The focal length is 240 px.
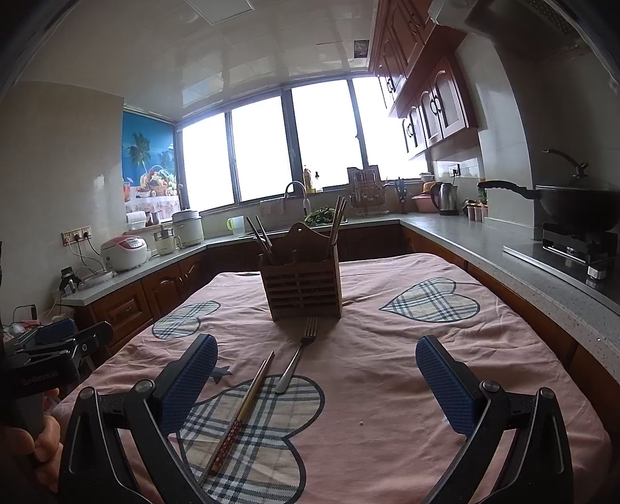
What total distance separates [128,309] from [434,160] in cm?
260.8

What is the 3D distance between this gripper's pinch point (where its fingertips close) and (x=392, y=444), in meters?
0.159

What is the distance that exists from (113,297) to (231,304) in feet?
2.610

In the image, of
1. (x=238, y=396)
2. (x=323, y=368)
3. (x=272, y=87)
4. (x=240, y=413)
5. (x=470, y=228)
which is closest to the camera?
(x=240, y=413)

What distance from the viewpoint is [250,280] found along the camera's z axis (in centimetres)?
77.5

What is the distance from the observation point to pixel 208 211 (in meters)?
2.346

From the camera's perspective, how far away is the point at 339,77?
1.850m

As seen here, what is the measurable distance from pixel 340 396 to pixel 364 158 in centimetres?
222.3

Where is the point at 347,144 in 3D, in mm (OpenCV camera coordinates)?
(312, -1176, 2086)

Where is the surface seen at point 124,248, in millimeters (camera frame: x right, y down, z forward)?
(-1123, -103, 1078)

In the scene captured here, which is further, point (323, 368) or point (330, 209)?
point (330, 209)

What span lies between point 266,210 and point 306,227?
1748 mm

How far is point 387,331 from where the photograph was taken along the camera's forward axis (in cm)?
37.4

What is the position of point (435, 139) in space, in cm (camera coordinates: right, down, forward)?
(72.5, -75.9, 115.7)

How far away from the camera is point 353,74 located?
5.962 feet

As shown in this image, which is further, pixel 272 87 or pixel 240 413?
pixel 272 87

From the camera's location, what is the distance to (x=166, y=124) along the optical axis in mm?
1949

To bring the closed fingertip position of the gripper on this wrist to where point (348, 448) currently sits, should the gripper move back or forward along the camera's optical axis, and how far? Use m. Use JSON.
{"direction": "forward", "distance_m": 0.050}

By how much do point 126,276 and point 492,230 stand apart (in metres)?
1.759

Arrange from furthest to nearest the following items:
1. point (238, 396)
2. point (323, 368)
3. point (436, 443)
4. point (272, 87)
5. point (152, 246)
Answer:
point (272, 87) > point (152, 246) > point (323, 368) > point (238, 396) > point (436, 443)

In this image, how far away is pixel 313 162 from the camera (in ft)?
7.126

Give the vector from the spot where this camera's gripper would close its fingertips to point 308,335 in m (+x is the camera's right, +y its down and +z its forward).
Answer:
(-0.012, 0.084, 0.273)

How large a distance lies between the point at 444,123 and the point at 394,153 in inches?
43.49

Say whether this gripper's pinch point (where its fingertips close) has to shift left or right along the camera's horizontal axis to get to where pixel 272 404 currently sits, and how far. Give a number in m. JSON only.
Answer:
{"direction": "left", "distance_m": 0.053}

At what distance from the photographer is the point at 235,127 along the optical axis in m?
2.160

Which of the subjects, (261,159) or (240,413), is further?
(261,159)

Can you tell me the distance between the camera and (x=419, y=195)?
1.751 metres
